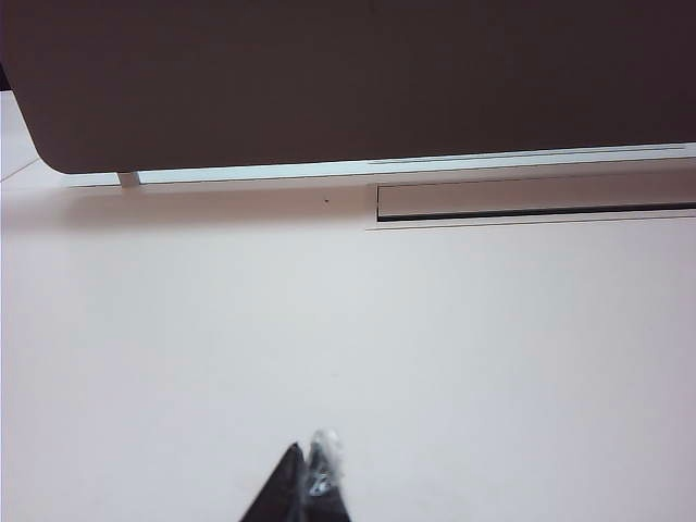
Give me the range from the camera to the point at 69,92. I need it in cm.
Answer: 56.6 cm
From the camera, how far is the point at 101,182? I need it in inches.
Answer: 25.8 in
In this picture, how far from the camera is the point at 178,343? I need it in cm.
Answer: 35.8 cm
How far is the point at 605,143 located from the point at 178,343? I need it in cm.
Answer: 50.9 cm
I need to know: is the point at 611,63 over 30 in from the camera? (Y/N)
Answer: N
